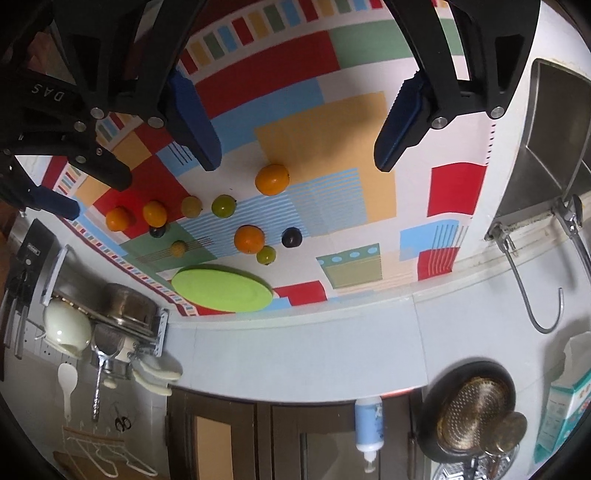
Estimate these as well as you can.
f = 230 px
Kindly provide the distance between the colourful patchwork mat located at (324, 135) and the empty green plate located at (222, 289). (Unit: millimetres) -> It comes to 390 mm.
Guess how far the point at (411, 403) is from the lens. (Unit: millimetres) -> I'd estimate 344 mm.
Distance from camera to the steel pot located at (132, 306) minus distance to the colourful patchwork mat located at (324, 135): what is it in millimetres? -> Roughly 280 mm farther from the camera.
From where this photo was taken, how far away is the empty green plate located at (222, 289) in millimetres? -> The empty green plate located at (222, 289) sits about 464 mm away.
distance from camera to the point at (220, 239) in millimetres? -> I'd say 330 mm.
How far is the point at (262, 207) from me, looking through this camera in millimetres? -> I'd say 280 mm.
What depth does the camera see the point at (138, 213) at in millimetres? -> Estimated at 276 mm.
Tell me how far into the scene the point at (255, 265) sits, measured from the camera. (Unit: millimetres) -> About 391 mm.
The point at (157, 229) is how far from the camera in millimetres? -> Looks like 275 mm.
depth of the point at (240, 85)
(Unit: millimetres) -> 160 mm from the camera.
